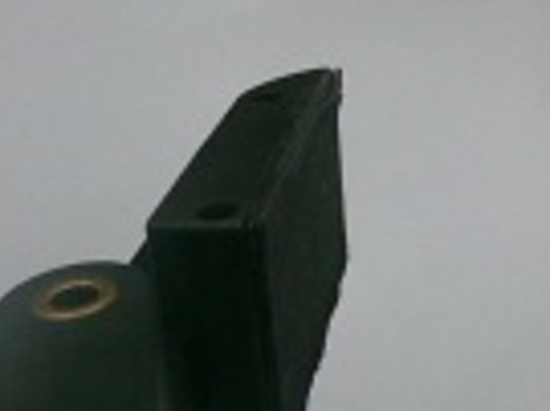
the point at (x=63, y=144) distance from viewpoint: 32.3 centimetres
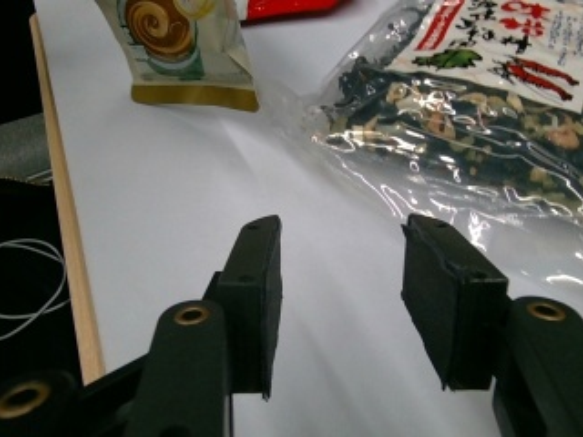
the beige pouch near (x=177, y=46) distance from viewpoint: 23.4 centimetres
